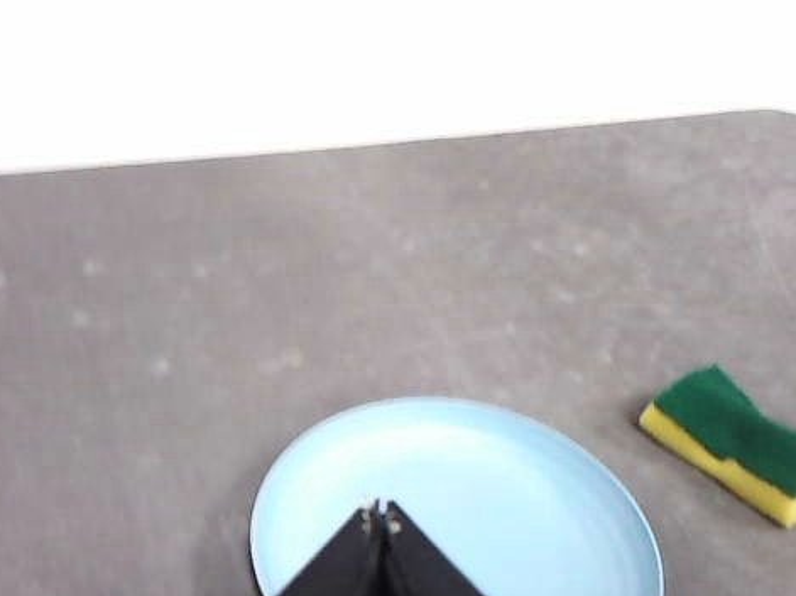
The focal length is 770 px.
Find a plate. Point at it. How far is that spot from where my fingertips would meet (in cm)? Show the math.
Where the fingertips would meet: pixel (379, 527), depth ≈ 13.3 cm
Plate: pixel (514, 502), depth ≈ 42.5 cm
Ahead = object depth - fingertip depth = 42.5 - 13.3 = 29.2 cm
Right of the fingertips ≈ 7.5 cm
Down from the fingertips ≈ 4.5 cm
Total distance = sqrt(ahead^2 + right^2 + down^2) = sqrt(29.2^2 + 7.5^2 + 4.5^2) = 30.5 cm
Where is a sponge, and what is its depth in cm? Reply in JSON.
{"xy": [785, 471], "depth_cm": 43.0}
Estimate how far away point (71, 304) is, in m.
0.549
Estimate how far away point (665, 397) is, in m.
0.470
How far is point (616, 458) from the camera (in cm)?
47.3
